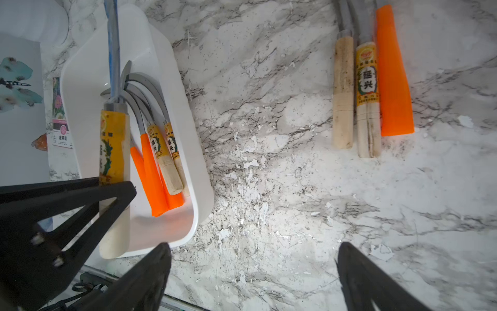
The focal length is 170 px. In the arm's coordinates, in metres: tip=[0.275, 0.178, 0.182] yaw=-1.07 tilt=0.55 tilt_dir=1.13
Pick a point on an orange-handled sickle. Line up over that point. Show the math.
Orange-handled sickle: pixel (397, 124)
Where the gripper would land: (291, 187)
Offset right in the picture ≈ 0.119 m
Offset up in the picture ≈ 0.081 m
Picture right, in the arm's axes = (cos(yaw), sin(yaw)) = (cos(-1.07), sin(-1.07)) = (0.480, -0.877)
Picture up, in the arm's axes = (-sin(yaw), cos(yaw)) = (0.877, 0.480)
Move = offset right * picture right + offset up * picture up = 0.119 * (0.480, -0.877) + 0.081 * (0.877, 0.480) = (0.128, -0.065) m
Goal = tip + move = (0.275, 0.178) + (0.128, -0.065) = (0.403, 0.113) m
Length of the move = sqrt(0.128^2 + (-0.065)^2) = 0.144 m
Lined up before moving (within 0.02 m)? 0.144 >= 0.02, so no
